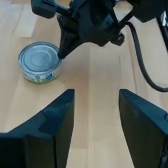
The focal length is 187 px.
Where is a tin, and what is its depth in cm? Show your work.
Pixel: (39, 60)
Edge pixels: (21, 68), (57, 57)
Span in pixels = √((57 − 21)² + (68 − 57)²) = 38 px
Real span ≈ 7.2 cm
Distance = focal length × real span ÷ span in pixels = 187 × 7.2 ÷ 38 = 35.4 cm
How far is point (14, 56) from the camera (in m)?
0.406
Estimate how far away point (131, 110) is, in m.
0.089
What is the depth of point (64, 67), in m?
0.395
